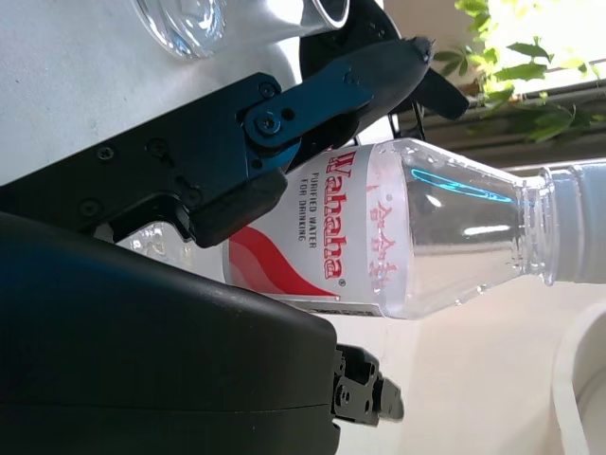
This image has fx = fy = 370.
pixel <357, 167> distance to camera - 11cm
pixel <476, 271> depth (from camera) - 10cm
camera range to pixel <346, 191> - 11cm
